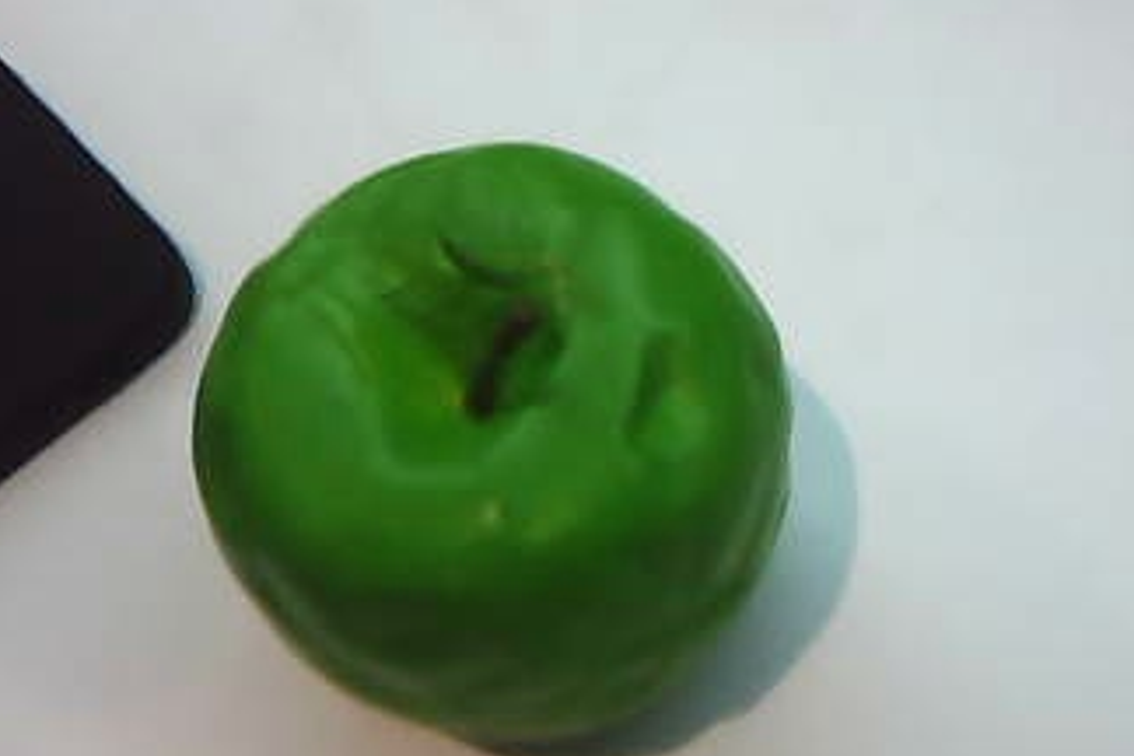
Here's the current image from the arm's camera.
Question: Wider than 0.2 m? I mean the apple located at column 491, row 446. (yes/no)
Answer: No

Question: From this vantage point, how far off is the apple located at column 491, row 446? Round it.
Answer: 20 cm

